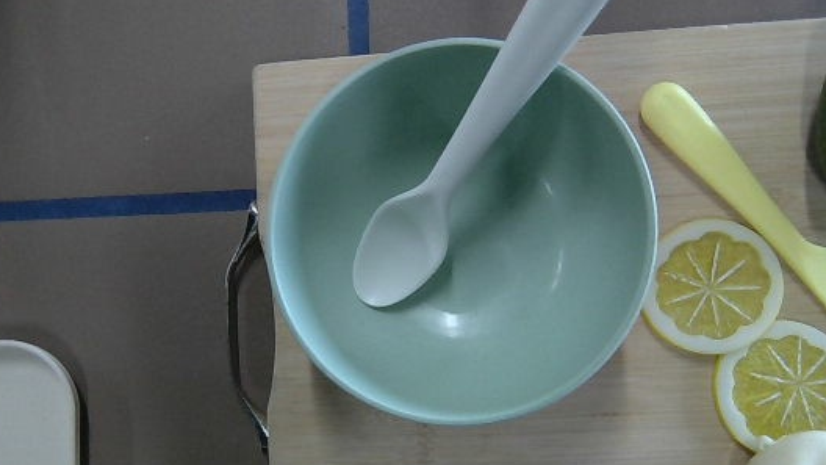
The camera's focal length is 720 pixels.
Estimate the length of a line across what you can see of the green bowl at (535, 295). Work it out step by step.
Real size ≈ 13.6 cm
Edges: (462, 39), (462, 423)
Apparent size = 423 - 39 = 384 px
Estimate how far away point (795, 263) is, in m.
0.313
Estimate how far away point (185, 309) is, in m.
0.353
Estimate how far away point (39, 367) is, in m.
0.358
